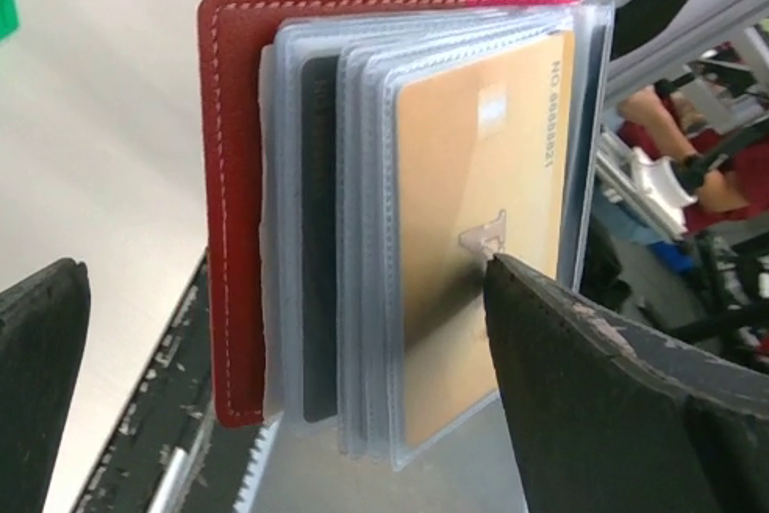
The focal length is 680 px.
Which way must you shift to be aligned with the tan card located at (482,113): left or right?
right
Tell me whether the jaws would still fall short of the red cover located at (241,17) once pushed 0.6 inches along their axis.
yes
What's the depth to the tan card in inches? Roughly is fine. Write numbers in words.
six inches
